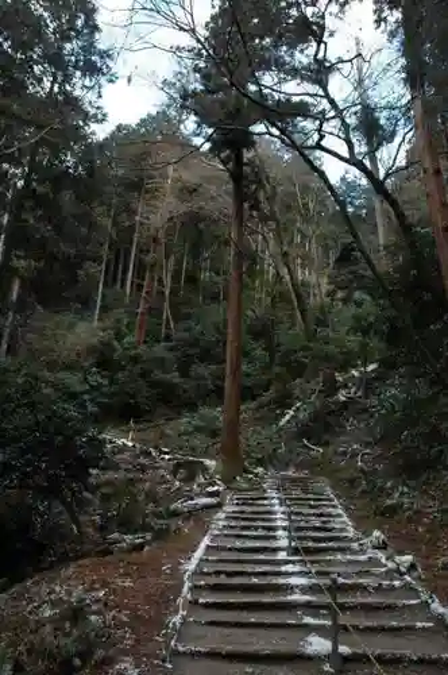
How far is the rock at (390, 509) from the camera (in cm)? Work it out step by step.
Edge pixels: (379, 515), (400, 503)
Physical span: about 29.9 cm
Span in pixels = sqrt((400 - 379)^2 + (515 - 503)^2) = 24 px
Focal length: about 550 px
Distance from the camera = focal length * physical span / span in pixels = 550 * 29.9 / 24 = 685.2 cm
